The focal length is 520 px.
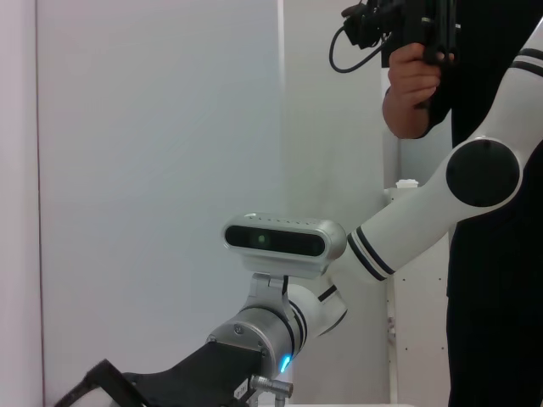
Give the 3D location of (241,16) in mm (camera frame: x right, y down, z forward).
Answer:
(-40, -307, 843)

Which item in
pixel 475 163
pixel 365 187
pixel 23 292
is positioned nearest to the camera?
pixel 475 163

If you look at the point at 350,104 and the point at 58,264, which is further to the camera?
the point at 350,104

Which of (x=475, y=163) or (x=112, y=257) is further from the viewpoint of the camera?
(x=112, y=257)

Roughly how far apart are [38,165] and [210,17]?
37.3 cm

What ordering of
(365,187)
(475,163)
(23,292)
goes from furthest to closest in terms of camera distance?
(365,187) > (23,292) > (475,163)

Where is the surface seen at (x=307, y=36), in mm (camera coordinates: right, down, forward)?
(156, -640, 1954)

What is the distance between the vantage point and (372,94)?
195.5 centimetres

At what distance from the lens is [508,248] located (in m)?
0.947

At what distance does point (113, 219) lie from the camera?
2.751 feet

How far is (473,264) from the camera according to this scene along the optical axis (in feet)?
3.304

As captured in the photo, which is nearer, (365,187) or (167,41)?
(167,41)

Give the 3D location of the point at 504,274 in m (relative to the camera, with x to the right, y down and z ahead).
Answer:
(0.437, 0.126, 0.957)

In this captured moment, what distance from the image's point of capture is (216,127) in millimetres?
834

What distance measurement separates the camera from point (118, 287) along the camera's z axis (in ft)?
2.720

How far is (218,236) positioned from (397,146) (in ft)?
9.700

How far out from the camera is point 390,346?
1.868m

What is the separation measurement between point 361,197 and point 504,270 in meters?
0.982

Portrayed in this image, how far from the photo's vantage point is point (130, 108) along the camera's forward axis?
2.798 feet

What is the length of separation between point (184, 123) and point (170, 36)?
0.148 m

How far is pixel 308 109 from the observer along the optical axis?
1.938 meters

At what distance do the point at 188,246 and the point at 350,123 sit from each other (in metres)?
1.263

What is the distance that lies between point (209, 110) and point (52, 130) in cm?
26.6
